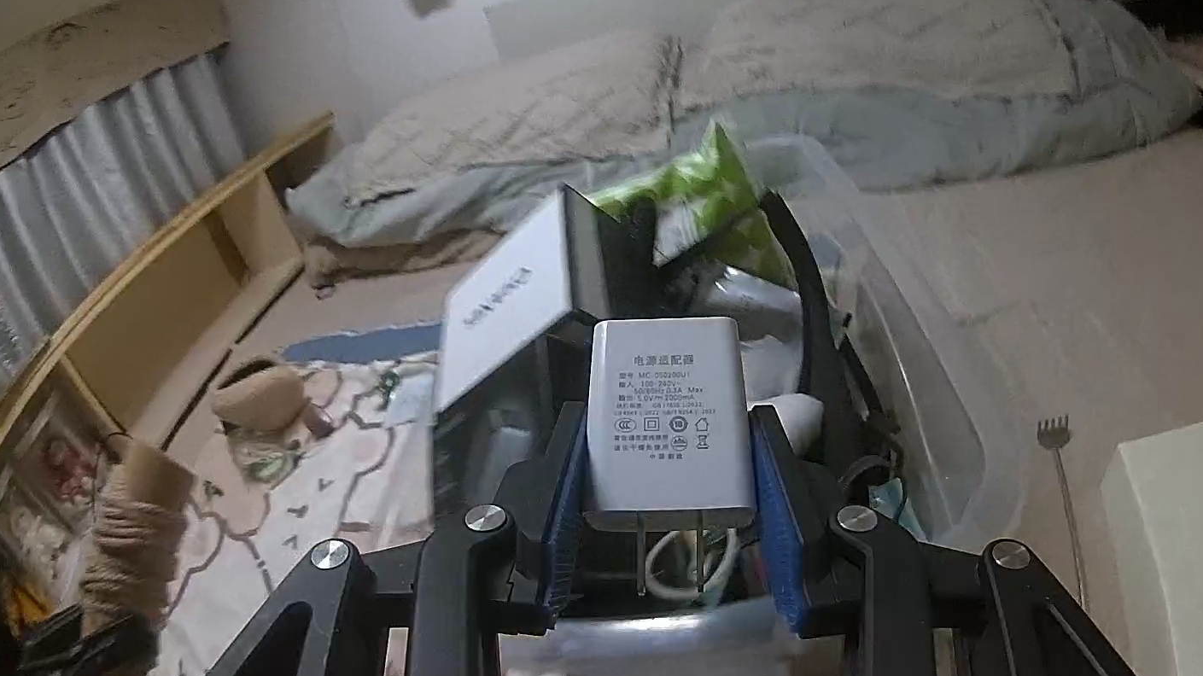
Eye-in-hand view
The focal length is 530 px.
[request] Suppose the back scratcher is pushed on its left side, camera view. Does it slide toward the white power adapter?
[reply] no
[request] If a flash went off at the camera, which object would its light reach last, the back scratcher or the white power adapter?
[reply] the back scratcher
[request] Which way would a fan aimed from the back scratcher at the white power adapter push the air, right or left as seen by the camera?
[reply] left
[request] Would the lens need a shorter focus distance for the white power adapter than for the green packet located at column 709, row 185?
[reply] yes
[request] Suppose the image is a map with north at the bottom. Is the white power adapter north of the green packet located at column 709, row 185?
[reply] yes
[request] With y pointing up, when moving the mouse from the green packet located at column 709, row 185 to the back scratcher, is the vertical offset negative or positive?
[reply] negative
